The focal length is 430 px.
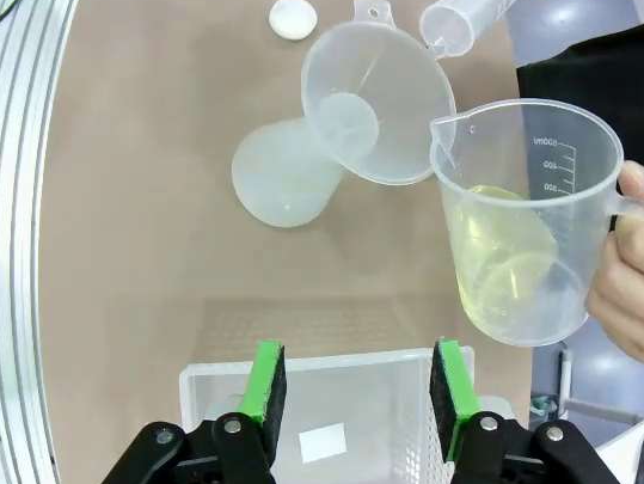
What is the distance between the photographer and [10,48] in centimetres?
45.8

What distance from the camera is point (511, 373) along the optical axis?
1.724 ft

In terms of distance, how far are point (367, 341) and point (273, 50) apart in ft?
1.095

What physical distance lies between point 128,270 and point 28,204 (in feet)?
0.727

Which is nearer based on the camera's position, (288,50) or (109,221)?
(109,221)

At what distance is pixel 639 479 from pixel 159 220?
1024 millimetres

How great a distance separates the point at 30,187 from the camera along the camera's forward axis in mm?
461

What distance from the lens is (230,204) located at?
41.5cm

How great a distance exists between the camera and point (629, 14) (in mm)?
2365

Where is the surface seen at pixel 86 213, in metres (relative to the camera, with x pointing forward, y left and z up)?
(0.365, 0.221, 0.028)

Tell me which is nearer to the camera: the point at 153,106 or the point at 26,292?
the point at 153,106

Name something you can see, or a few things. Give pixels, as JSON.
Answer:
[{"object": "basket", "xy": [351, 372]}]

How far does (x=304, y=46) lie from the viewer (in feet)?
1.499

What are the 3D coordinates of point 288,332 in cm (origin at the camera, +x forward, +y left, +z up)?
(42.4, 3.4, -9.0)

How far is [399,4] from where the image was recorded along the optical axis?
1.675 ft

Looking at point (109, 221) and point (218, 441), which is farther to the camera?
point (109, 221)

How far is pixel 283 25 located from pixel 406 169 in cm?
27.9

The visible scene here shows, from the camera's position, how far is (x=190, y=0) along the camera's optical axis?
415 mm
